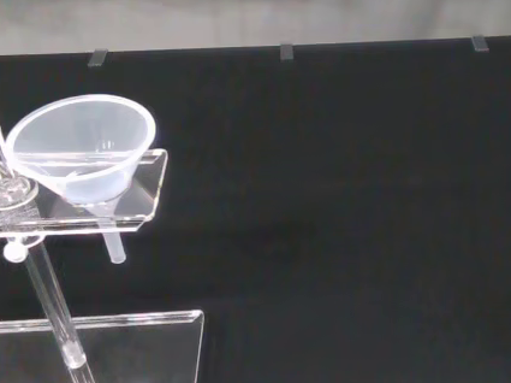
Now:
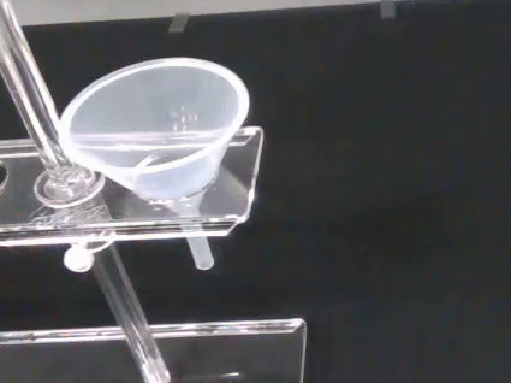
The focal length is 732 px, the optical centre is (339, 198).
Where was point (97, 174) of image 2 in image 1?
[33, 182]
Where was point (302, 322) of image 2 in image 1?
[200, 312]
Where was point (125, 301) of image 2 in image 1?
[51, 292]
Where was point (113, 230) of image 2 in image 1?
[44, 227]
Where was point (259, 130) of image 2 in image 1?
[164, 152]
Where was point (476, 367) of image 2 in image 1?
[341, 346]
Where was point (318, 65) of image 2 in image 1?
[224, 99]
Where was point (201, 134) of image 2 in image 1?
[116, 154]
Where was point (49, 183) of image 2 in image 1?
out of view
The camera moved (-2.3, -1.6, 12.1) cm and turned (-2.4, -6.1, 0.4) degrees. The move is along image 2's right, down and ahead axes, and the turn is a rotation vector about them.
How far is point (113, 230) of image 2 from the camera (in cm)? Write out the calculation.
Same point in image 1: (44, 227)
Lens distortion: small
With the camera's turn undone = (44, 227) rotated by (2.4, 6.1, -0.4) degrees = (131, 198)
Parallax in y = 198 - 230 = -32 px
Pixels from centre = 198 - 198 = 0 px
Depth = (focal length * move down - pixels from centre * move ahead) / parallax = (732 * (-1.6) - 0 * 12.1) / (-32) = (-1171.2 - 0) / (-32) = -1171.2 / (-32) = 36.6 cm
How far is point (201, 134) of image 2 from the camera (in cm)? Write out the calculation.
Same point in image 1: (116, 154)
Lens distortion: small
With the camera's turn undone = (116, 154) rotated by (2.4, 6.1, -0.4) degrees = (198, 126)
Parallax in y = 126 - 134 = -8 px, too small to triangulate
Depth by eye ~ 37.4 cm
